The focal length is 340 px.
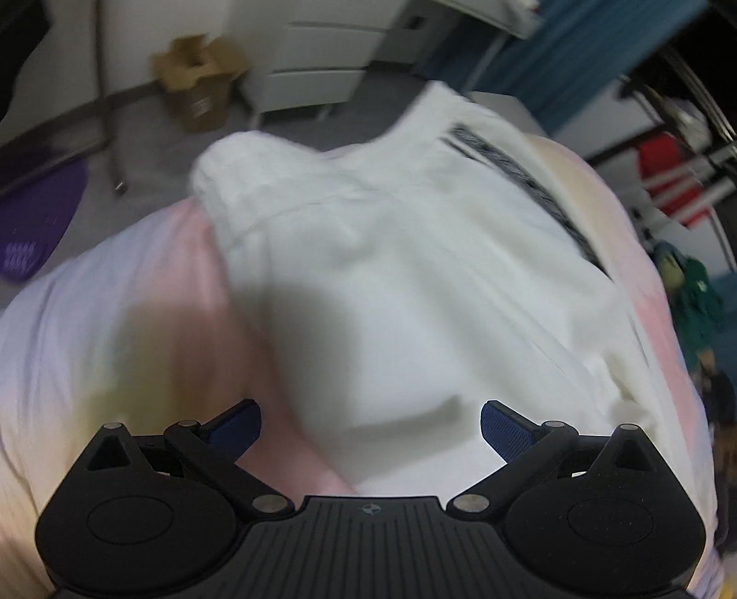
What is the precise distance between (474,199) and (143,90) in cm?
142.3

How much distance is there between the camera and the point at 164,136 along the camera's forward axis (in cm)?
89.8

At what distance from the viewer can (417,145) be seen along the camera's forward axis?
0.272 metres

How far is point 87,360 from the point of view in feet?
0.483

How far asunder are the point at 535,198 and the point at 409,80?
1856mm

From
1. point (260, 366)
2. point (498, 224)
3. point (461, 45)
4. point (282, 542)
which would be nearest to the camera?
point (282, 542)

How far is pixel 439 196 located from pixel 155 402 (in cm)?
24.6

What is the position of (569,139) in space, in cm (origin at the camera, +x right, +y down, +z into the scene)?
(103.0, -98.3, 141.7)

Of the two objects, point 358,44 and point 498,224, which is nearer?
point 498,224

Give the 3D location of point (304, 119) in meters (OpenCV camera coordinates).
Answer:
(-0.279, -0.819, 1.179)

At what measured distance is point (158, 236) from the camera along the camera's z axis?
198mm

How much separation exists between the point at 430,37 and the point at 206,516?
2.163 m

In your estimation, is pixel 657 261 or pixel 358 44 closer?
pixel 358 44

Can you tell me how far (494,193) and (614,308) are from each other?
175 mm

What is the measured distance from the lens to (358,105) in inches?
52.93

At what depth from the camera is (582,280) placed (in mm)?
294

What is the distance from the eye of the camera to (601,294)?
29.5cm

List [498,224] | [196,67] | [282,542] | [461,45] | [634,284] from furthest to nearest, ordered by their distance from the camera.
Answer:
[461,45] → [196,67] → [634,284] → [498,224] → [282,542]

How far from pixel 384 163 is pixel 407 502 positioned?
0.254 meters

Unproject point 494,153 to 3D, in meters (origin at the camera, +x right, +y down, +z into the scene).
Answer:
(0.119, -0.171, 0.299)

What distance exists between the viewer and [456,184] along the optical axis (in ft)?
0.880

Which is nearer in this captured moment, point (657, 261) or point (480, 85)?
point (657, 261)

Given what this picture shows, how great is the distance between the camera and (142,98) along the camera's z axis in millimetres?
893
